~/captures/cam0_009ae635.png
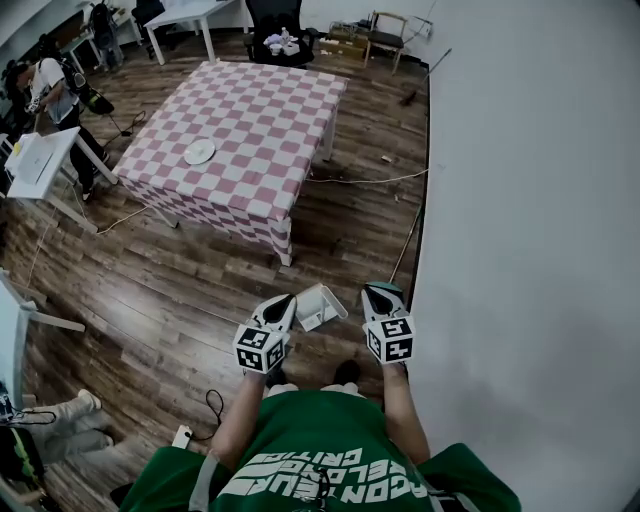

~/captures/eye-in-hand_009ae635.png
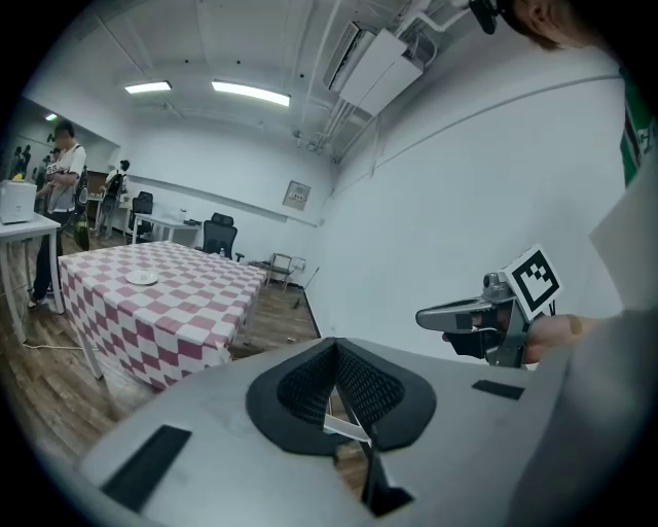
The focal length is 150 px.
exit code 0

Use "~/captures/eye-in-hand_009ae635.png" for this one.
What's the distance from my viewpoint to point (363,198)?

1.70 m

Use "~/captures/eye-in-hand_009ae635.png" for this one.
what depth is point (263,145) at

2.60 m

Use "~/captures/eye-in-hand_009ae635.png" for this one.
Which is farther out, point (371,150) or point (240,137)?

Point (240,137)

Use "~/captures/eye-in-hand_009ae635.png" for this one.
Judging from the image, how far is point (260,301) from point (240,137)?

3.26 m

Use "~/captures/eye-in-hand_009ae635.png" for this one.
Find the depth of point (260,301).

2.21 m

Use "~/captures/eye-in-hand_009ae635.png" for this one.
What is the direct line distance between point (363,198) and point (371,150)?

0.78 m

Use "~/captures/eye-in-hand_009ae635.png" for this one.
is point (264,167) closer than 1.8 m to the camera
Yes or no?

No

